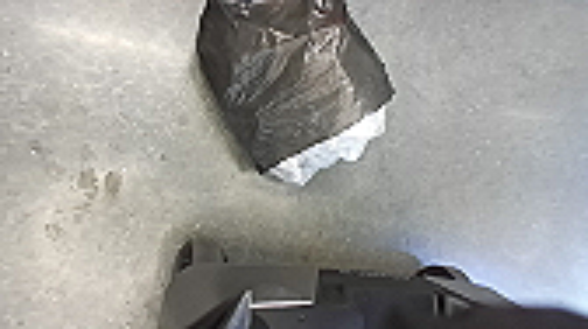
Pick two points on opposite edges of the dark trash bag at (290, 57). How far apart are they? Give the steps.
True size ≈ 24.7 cm
Endpoints: (220, 95), (353, 25)
Apparent size = √((353 - 220)² + (95 - 25)²) = 150 px
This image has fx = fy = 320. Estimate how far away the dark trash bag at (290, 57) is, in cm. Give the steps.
Depth = focal length · true size / apparent size = 320 · 24.7 / 150 = 52.7 cm
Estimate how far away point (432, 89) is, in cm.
87.3
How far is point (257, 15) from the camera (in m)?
0.484
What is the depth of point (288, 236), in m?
0.692
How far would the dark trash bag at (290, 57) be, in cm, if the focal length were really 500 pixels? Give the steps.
Depth = focal length · true size / apparent size = 500 · 24.7 / 150 = 82.3 cm
